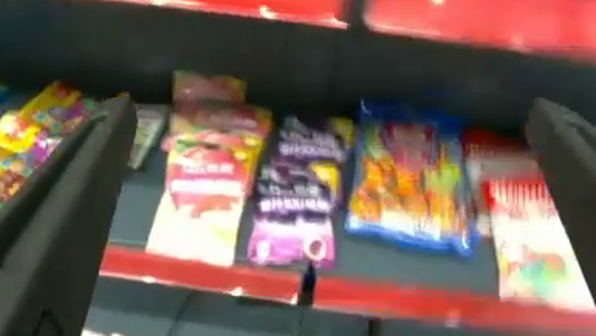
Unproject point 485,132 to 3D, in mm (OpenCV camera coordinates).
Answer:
(296, -56, 791)

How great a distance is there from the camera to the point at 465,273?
0.634 meters

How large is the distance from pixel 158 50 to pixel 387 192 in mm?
391

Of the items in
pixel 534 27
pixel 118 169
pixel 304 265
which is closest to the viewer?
pixel 118 169

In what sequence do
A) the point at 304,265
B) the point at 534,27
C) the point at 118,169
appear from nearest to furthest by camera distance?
the point at 118,169 < the point at 534,27 < the point at 304,265

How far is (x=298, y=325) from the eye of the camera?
993 millimetres

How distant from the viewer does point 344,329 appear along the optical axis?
39.20 inches

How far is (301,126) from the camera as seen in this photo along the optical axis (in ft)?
2.481

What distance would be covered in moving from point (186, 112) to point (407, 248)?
37.9 cm

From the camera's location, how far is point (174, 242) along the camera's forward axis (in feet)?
2.055

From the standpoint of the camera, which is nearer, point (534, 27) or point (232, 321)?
point (534, 27)

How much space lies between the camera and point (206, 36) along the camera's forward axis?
714mm

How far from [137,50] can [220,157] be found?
0.219 meters

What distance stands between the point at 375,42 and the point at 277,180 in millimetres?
235

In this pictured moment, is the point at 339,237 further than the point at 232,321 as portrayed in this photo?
No

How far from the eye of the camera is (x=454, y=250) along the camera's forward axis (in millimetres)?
636

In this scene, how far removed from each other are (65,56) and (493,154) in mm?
661

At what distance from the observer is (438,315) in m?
0.632

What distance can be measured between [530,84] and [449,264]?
11.92 inches

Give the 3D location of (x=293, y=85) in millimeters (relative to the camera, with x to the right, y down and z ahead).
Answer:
(-5, -126, 772)

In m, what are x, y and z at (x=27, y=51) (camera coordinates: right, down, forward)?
(-0.413, -0.178, 0.760)

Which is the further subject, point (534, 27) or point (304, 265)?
point (304, 265)

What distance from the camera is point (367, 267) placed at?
628 millimetres
